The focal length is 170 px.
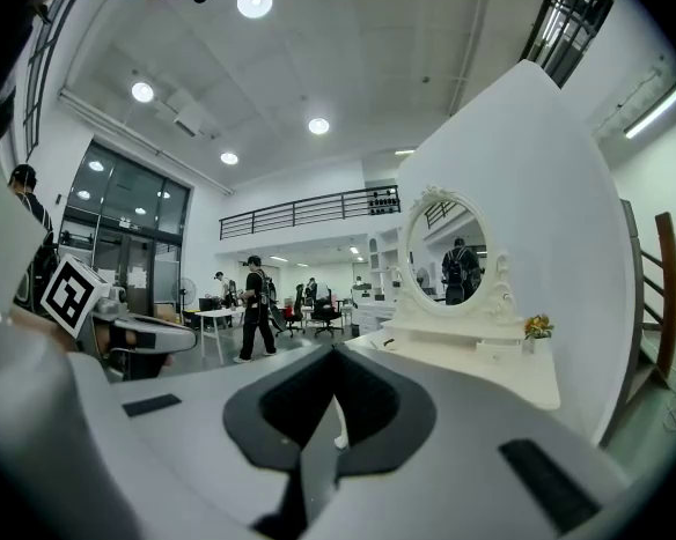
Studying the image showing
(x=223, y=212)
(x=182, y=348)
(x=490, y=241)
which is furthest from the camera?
(x=223, y=212)

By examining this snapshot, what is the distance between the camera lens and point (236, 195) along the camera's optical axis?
5.589 meters

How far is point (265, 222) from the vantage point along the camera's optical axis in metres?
5.143

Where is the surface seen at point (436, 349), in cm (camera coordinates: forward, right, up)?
(74.5, 47.2, -38.7)

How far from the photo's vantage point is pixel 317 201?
489.2 cm

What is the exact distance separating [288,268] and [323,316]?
2726mm

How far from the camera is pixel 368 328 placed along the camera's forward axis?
262.5 cm

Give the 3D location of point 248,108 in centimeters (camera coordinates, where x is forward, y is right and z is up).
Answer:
(315.5, -230.7, 414.1)

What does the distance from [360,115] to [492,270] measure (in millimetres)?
5167

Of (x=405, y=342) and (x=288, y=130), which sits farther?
(x=288, y=130)

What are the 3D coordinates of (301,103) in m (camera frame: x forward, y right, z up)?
(3.276, -0.903, 4.162)

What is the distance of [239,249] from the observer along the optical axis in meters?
5.229

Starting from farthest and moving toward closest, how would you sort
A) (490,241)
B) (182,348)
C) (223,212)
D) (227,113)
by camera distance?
1. (223,212)
2. (227,113)
3. (490,241)
4. (182,348)

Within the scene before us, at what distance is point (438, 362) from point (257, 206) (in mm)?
6120

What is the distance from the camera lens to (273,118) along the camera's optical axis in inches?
139.63

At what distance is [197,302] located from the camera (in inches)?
174.23

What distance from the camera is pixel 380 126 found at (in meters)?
4.011

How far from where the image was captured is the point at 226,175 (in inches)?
198.85

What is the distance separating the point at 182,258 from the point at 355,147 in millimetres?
6249

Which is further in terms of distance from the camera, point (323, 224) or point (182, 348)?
point (323, 224)

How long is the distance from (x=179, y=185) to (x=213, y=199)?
126.9 centimetres

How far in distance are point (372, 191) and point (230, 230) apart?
15.877ft
